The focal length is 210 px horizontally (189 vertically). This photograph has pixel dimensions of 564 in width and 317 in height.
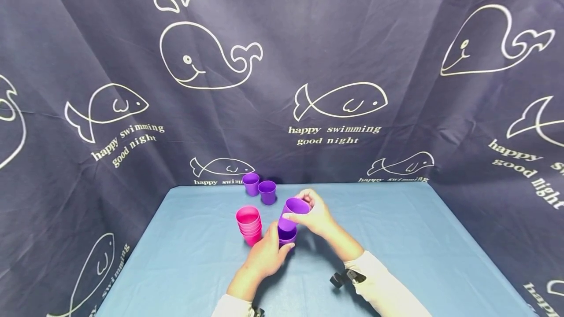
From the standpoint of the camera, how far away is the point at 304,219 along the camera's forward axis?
0.477 meters

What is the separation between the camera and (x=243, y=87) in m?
0.501

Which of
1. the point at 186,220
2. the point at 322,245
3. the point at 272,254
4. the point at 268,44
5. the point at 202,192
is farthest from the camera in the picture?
the point at 202,192

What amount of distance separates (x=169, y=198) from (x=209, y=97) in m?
0.490

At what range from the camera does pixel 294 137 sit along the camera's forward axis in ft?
2.008

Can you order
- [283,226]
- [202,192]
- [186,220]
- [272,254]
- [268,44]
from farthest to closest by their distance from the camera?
1. [202,192]
2. [186,220]
3. [283,226]
4. [272,254]
5. [268,44]

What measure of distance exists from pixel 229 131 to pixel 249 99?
14.1cm

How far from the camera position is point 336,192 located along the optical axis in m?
0.776

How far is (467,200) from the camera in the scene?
61.1 centimetres

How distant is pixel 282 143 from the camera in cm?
63.7

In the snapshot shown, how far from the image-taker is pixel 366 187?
78.4 centimetres

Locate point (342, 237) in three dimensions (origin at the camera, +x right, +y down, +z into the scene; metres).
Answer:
(0.147, 0.198, 0.466)

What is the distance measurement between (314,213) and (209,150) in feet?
1.372

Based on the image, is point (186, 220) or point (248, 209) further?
point (186, 220)

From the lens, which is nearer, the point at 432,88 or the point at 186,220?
the point at 432,88

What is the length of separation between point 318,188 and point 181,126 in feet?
1.758

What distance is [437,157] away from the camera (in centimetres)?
69.0

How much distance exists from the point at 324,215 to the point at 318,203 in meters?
0.034

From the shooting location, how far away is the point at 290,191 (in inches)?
30.26

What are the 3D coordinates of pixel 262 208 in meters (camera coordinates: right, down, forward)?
(-0.052, 0.199, 0.734)

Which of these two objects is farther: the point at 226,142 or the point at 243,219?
the point at 226,142

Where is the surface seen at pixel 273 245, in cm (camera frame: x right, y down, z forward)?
(-0.9, 23.2, 49.5)

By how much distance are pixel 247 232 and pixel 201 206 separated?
29.8 cm
